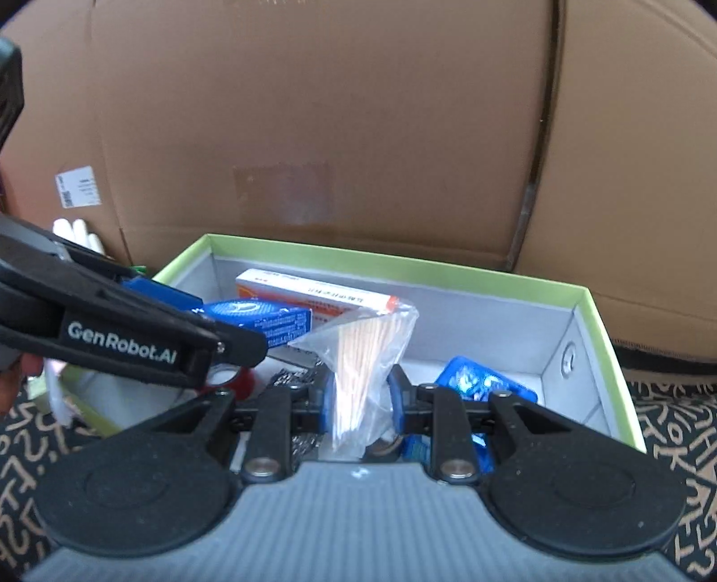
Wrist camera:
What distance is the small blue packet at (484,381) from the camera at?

The estimated depth of the small blue packet at (484,381) from the camera is 17.1 centimetres.

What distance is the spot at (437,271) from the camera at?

The estimated depth of the spot at (437,271) from the camera is 20.0 centimetres.

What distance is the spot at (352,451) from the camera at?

The estimated depth of the spot at (352,451) from the camera is 11.2 centimetres.

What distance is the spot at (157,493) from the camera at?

The estimated depth of the spot at (157,493) from the camera is 4.0 centimetres.

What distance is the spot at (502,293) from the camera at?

The estimated depth of the spot at (502,293) from the camera is 19.7 centimetres.

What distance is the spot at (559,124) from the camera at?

The estimated depth of the spot at (559,124) from the camera is 14.7 centimetres.

